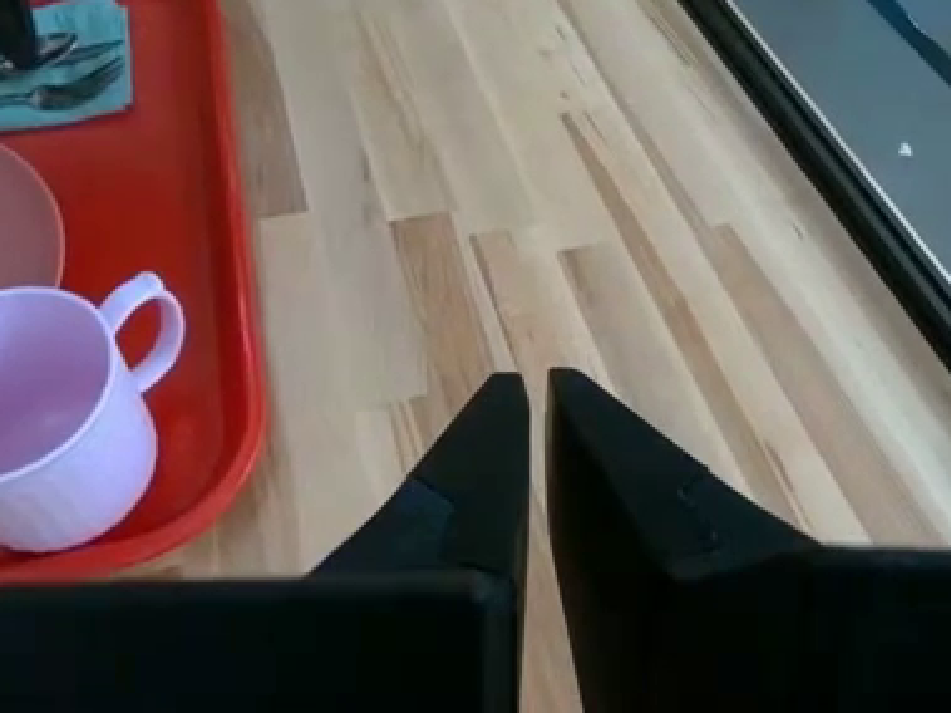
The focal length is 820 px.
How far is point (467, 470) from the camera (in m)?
0.075
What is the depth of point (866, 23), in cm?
214.8
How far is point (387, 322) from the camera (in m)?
0.442
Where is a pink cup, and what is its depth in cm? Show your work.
Position in the image: (23, 425)
Edge pixels: (19, 286), (49, 550)
Span in the image = sqrt((49 - 19)**2 + (550 - 286)**2) = 266 px
True span ~ 10.8 cm
Depth = focal length * true span / span in the image = 820 * 10.8 / 266 = 33.3 cm
